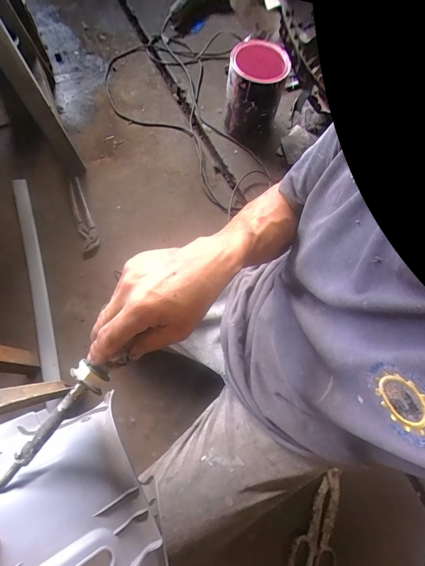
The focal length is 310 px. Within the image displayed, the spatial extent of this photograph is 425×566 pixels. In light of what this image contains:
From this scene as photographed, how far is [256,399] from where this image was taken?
0.43 m

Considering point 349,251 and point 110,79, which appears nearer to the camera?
point 349,251

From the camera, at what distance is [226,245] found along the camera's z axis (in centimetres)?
28.8

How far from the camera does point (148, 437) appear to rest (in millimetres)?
677

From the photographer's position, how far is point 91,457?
0.29 m

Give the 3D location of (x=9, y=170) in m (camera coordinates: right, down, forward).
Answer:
(-0.560, -0.312, 0.844)

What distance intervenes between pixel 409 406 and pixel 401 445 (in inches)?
1.33

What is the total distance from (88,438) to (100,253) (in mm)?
597

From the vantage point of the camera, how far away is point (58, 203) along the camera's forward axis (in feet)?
2.85

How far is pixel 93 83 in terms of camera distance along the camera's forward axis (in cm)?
100.8

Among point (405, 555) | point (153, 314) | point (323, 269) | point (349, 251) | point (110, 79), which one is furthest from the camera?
point (110, 79)

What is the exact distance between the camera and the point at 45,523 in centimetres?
23.9

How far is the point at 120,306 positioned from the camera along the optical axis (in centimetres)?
25.4

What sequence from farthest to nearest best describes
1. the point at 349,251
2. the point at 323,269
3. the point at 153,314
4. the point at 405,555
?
the point at 405,555 → the point at 323,269 → the point at 349,251 → the point at 153,314

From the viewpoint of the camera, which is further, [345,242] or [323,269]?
[323,269]

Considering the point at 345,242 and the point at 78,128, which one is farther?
the point at 78,128

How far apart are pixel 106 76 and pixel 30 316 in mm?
818

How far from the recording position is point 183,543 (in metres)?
0.42

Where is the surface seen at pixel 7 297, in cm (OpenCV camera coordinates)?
(-54.7, 3.9, 81.7)

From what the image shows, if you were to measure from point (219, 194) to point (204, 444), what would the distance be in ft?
2.14

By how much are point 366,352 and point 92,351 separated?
0.23 meters

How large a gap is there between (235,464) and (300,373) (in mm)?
188

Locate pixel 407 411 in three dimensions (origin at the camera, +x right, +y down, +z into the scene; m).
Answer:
(0.145, 0.095, 0.227)
